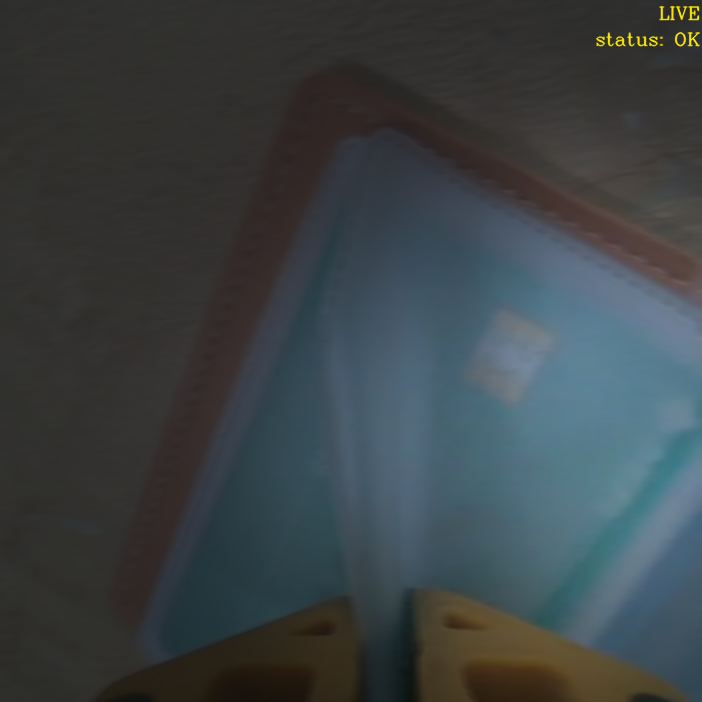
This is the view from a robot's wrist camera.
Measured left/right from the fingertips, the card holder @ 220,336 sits 29 mm left.
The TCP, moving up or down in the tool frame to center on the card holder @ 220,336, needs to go 32 mm up.
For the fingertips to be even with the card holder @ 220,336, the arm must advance 31 mm.
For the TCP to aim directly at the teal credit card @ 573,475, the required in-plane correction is 24 mm right and 24 mm up.
